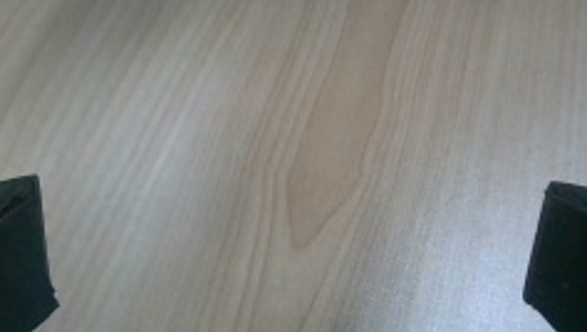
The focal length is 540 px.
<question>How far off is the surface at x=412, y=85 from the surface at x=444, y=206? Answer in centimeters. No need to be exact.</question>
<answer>Approx. 5 centimeters</answer>
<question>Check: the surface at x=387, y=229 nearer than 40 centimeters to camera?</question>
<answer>Yep</answer>
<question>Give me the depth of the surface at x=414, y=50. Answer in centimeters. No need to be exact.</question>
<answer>Approx. 21 centimeters</answer>
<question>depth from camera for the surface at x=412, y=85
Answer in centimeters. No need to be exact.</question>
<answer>Approx. 20 centimeters</answer>
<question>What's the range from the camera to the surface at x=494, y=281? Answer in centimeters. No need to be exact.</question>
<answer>Approx. 17 centimeters</answer>
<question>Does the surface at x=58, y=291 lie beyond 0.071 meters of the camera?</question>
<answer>Yep</answer>
